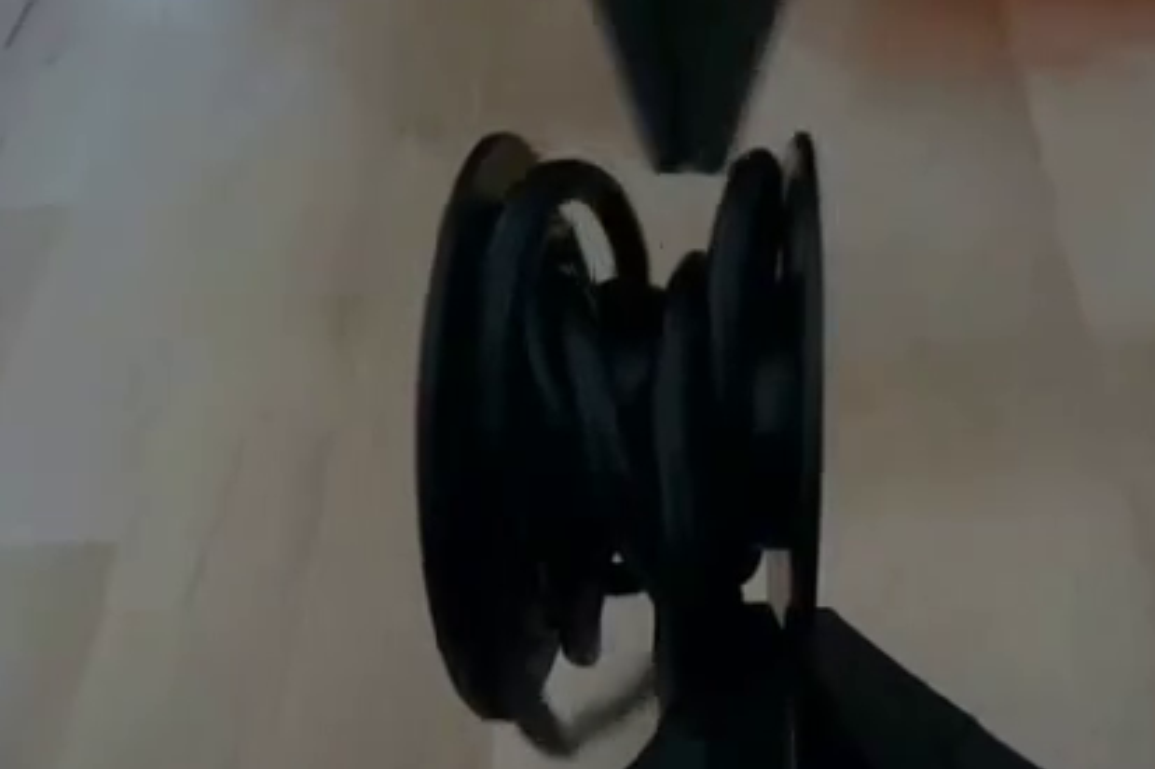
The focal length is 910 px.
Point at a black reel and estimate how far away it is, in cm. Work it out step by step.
Location: (622, 390)
Edge pixels: (418, 444), (820, 444)
Size in pixels = 820 − 418 = 402 px
Actual size ≈ 4.4 cm
Depth = focal length × actual size / size in pixels = 910 × 4.4 / 402 = 10.0 cm
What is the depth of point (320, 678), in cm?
18.2
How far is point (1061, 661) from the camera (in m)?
0.175
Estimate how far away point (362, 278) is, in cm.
23.1
